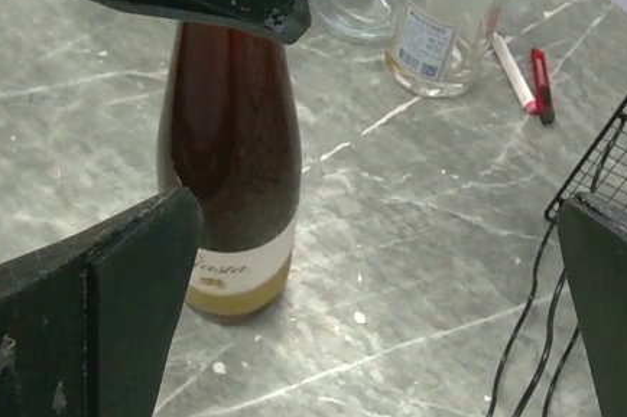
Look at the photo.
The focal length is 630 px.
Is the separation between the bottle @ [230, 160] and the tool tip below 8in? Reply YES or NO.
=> YES
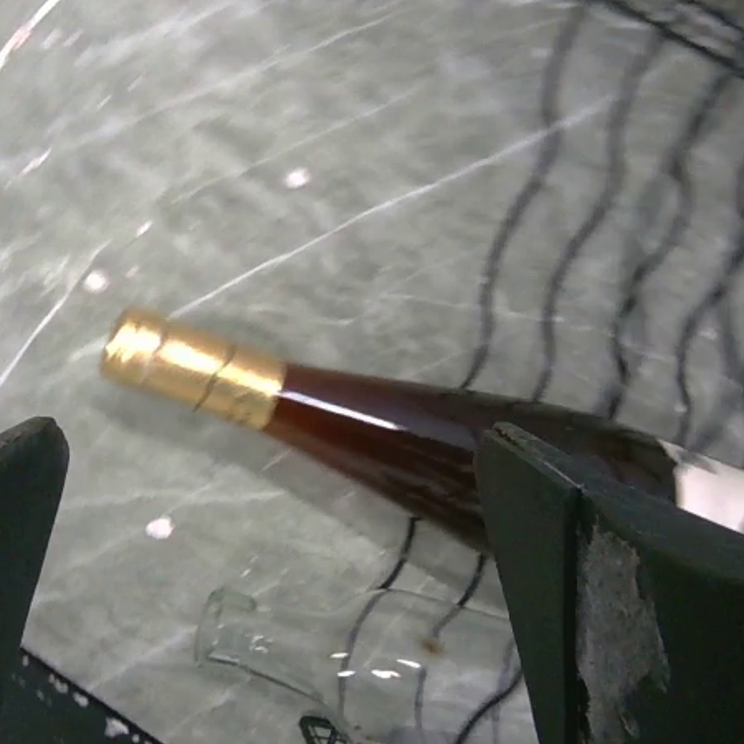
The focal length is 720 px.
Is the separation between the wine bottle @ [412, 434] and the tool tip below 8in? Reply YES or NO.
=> YES
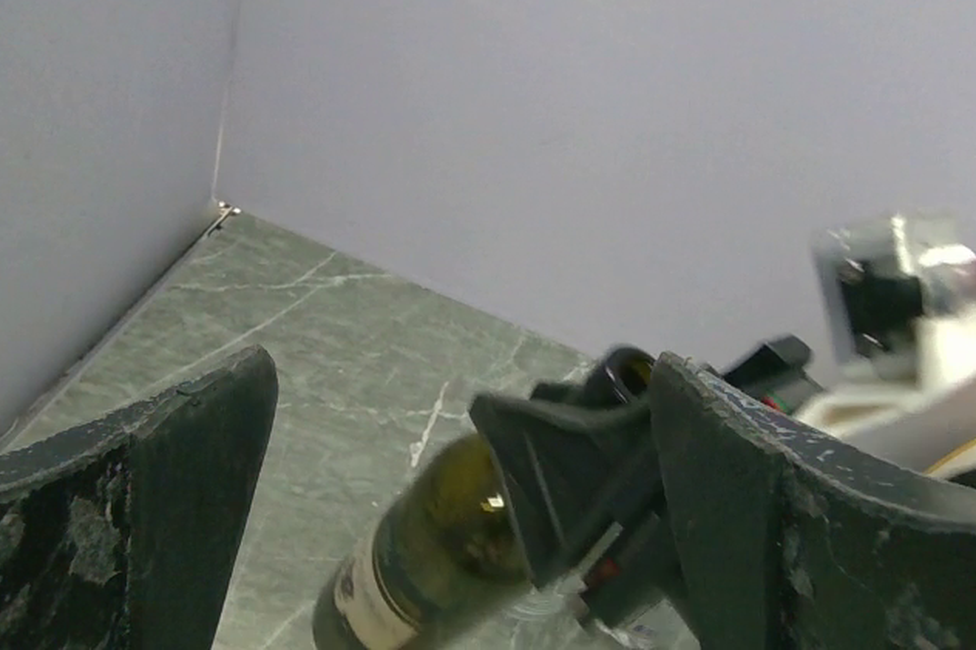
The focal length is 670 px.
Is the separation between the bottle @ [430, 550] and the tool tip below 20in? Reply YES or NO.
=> YES
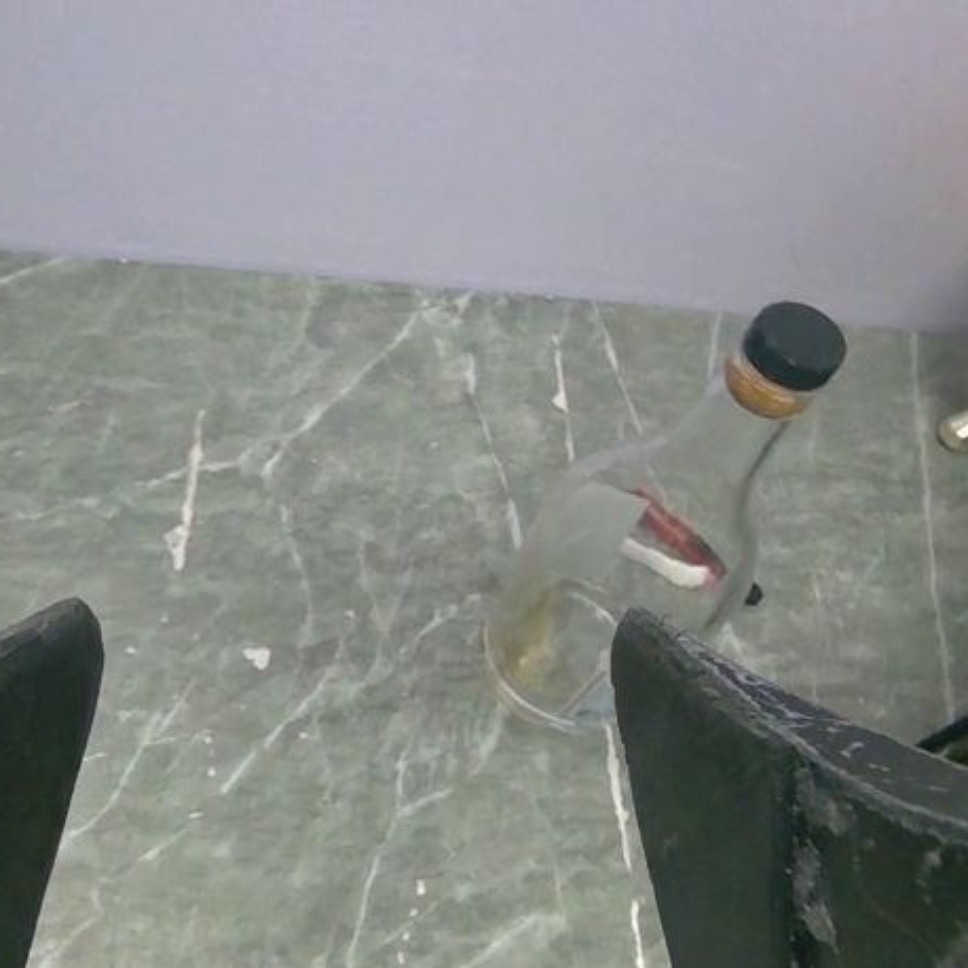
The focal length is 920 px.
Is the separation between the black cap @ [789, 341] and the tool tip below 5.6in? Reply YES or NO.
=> NO
